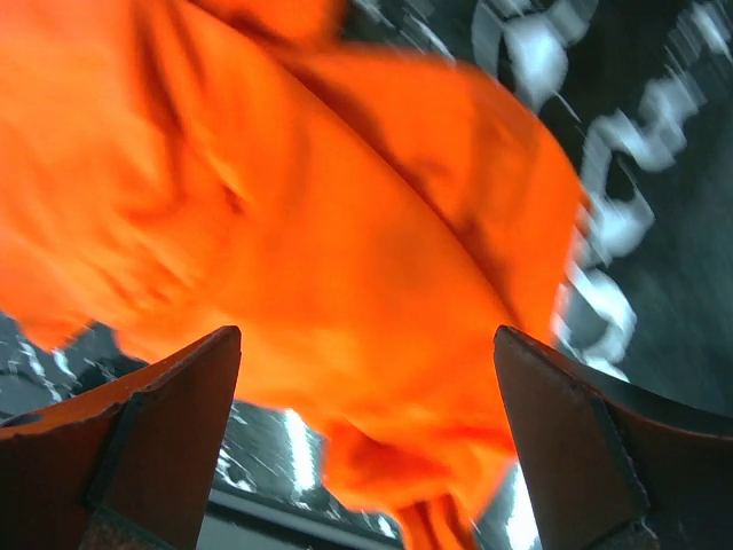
Q: distance left right from fingers to the orange cloth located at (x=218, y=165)? [centimetres]
A: 5.2 centimetres left
Q: What forward distance along the gripper's axis separates the fingertips from the orange cloth? [centimetres]
A: around 5.2 centimetres
